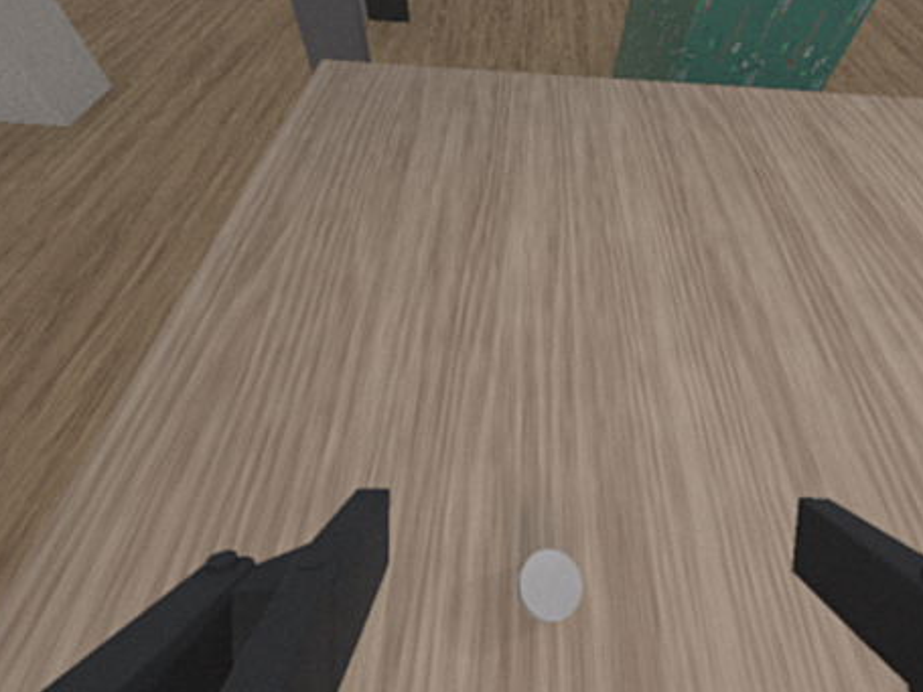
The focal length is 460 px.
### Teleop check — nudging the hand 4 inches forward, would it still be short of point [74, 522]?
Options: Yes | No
Yes

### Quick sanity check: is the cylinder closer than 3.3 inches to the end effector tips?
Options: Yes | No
No

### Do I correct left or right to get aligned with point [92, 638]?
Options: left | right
left

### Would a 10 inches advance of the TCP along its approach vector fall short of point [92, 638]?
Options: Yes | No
No

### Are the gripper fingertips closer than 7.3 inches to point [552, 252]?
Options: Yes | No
No

